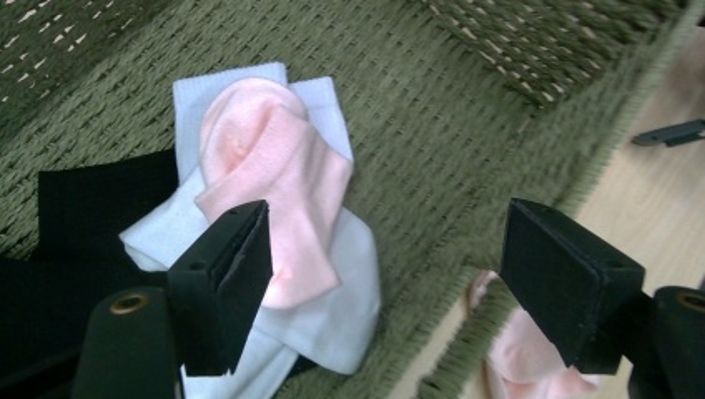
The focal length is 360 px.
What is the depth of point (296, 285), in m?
0.18
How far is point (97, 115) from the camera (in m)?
0.22
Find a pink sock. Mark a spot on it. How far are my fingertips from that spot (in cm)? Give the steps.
Where the fingertips would meet: at (383, 223), depth ~ 11.4 cm
Pink sock: at (270, 162), depth ~ 17.5 cm
Forward = object depth - fingertip depth = 17.5 - 11.4 = 6.1 cm
Right of the fingertips ~ -5.0 cm
Down from the fingertips ~ -2.6 cm
Distance = sqrt(forward**2 + right**2 + down**2) = sqrt(6.1**2 + (-5.0)**2 + (-2.6)**2) = 8.3 cm
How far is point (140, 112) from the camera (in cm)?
22.3
